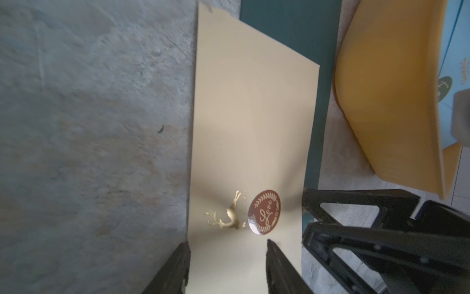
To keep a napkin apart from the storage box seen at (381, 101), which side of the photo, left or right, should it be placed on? left
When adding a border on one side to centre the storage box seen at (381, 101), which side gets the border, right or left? right
